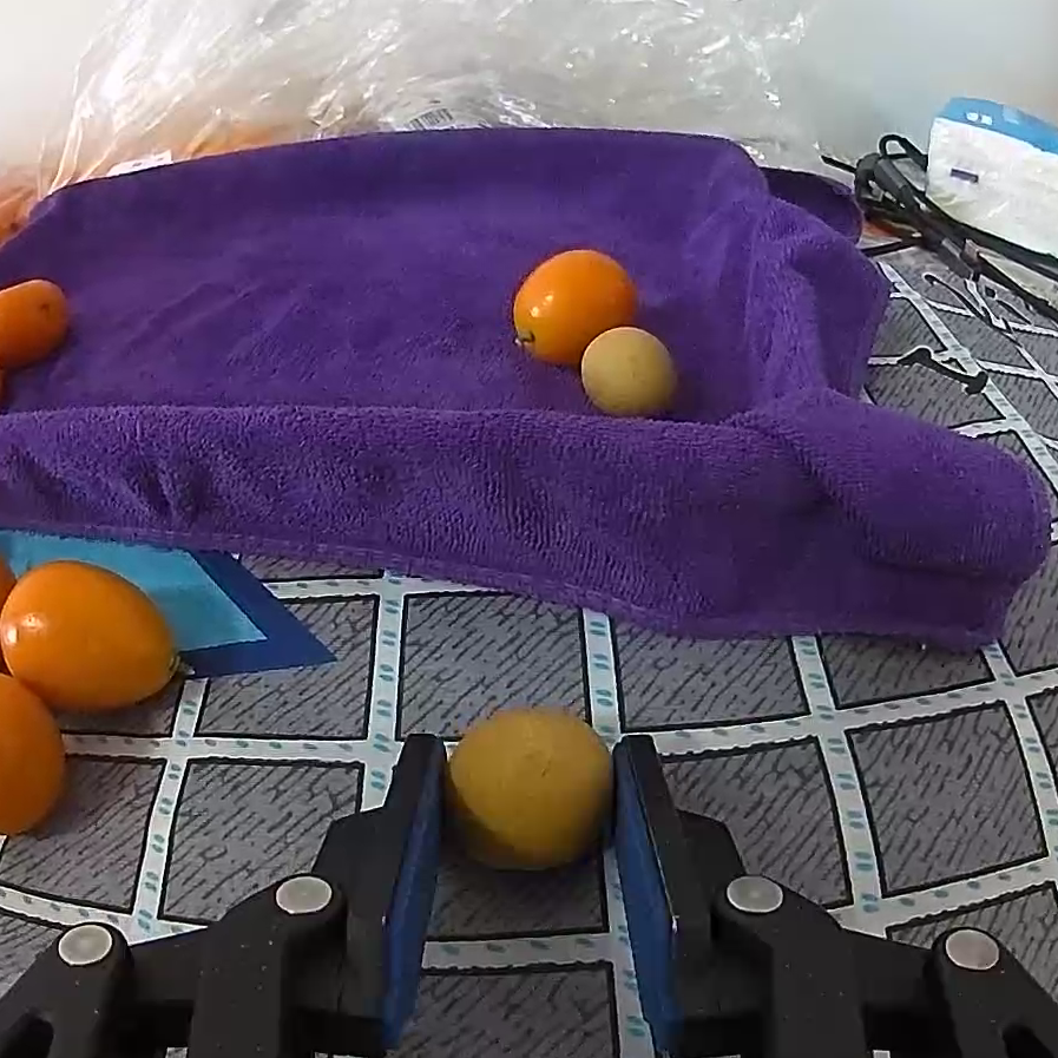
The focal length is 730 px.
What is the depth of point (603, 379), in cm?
17.3
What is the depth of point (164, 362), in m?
0.217
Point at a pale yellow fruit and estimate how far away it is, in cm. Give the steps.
Location: (629, 374)
Edges: (580, 370), (675, 370)
Size in pixels = 675 - 580 = 95 px
True size ~ 2.3 cm
Distance from the camera = focal length * true size / size in pixels = 730 * 2.3 / 95 = 17.7 cm
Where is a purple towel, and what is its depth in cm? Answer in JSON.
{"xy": [288, 363], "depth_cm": 20.9}
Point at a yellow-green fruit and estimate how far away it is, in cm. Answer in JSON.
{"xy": [530, 779], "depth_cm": 10.3}
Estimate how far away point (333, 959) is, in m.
0.069
